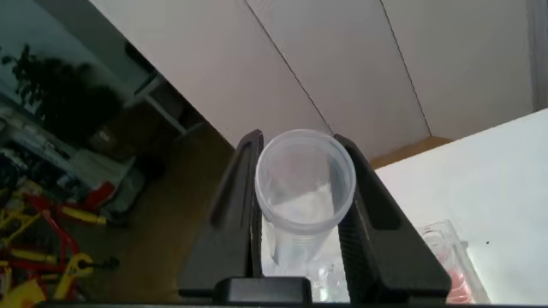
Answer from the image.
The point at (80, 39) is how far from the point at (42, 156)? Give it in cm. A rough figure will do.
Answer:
141 centimeters
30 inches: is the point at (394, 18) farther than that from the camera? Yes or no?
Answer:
yes
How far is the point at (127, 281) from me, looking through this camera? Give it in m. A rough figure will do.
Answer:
2.20 meters
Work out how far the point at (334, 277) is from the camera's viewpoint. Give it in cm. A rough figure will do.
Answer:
36 centimeters
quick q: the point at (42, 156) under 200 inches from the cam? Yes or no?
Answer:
yes
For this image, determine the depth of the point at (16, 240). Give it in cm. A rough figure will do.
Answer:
226 centimeters
